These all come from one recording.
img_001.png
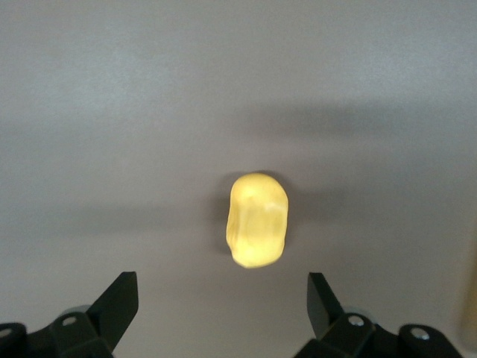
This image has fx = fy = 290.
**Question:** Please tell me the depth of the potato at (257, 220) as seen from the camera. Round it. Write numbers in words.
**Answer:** Twenty-four centimetres.

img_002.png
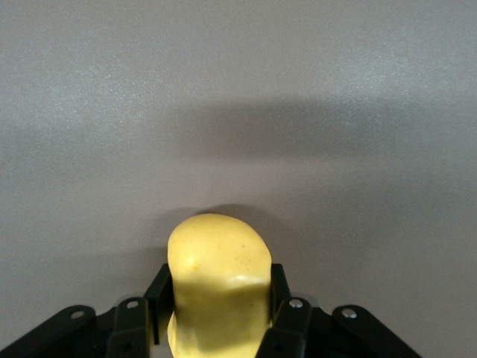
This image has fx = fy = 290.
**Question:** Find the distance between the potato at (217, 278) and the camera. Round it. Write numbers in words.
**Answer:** Thirteen centimetres.

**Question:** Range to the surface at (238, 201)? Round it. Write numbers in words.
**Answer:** Sixteen centimetres.

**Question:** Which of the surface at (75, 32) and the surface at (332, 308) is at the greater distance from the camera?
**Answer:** The surface at (332, 308).

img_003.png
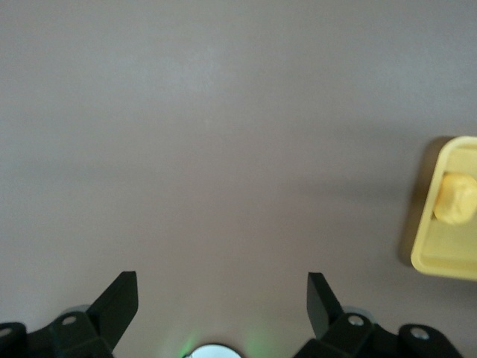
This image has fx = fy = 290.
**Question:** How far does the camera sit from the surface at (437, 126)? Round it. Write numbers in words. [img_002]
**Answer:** Sixteen centimetres.

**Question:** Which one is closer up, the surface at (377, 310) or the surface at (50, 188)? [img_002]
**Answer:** The surface at (50, 188).

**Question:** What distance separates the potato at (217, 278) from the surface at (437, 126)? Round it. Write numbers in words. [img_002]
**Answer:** Fourteen centimetres.

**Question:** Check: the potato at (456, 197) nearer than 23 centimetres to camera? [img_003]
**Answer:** No.

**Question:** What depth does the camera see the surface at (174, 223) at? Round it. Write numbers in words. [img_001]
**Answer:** Twenty-nine centimetres.

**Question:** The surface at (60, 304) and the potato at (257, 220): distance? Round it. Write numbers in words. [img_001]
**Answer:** Twenty-five centimetres.

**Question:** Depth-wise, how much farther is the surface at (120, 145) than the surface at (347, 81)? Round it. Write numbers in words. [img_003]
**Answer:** Nine centimetres.

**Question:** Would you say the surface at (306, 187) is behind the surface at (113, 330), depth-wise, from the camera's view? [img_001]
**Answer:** Yes.

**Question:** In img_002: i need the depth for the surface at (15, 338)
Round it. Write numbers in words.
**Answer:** Seventeen centimetres.

